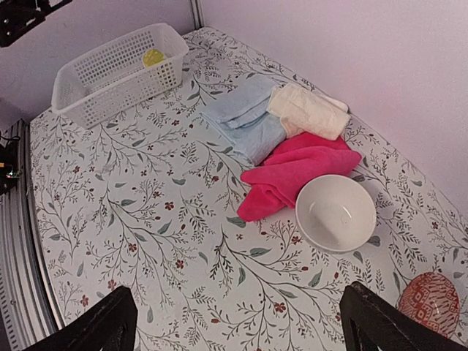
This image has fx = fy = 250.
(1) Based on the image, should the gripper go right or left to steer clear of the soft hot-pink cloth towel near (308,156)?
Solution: Left.
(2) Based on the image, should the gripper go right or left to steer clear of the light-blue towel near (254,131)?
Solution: Left.
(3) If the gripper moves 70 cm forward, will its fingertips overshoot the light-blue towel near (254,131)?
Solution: Yes.
